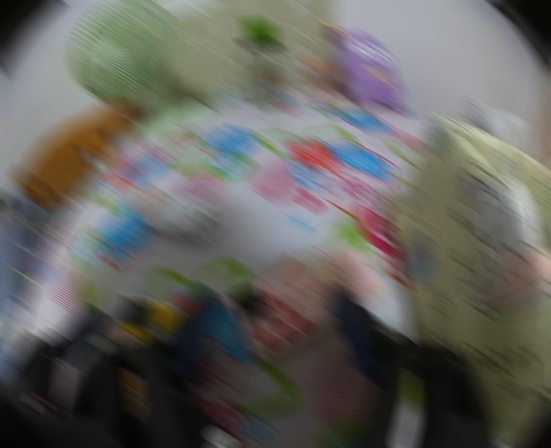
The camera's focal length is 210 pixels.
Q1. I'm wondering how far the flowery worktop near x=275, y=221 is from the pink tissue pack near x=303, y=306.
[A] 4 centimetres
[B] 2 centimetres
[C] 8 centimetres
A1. [C] 8 centimetres

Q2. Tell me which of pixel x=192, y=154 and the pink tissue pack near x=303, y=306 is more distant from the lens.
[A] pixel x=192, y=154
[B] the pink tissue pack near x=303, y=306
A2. [A] pixel x=192, y=154

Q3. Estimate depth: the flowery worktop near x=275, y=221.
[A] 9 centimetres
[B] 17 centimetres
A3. [B] 17 centimetres

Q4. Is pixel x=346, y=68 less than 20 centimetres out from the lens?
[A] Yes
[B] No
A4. [B] No

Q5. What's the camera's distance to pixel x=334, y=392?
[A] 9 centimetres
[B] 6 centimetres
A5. [A] 9 centimetres

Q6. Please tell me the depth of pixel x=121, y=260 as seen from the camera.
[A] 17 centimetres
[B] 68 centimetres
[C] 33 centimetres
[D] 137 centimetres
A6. [A] 17 centimetres

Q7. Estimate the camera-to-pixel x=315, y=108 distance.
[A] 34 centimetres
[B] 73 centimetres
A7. [A] 34 centimetres

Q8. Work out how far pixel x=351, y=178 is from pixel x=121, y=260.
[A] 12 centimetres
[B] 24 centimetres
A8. [B] 24 centimetres

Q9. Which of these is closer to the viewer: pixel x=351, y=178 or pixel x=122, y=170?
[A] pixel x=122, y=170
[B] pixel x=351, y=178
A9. [B] pixel x=351, y=178

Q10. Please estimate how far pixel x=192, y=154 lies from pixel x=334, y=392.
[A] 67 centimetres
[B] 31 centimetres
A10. [B] 31 centimetres

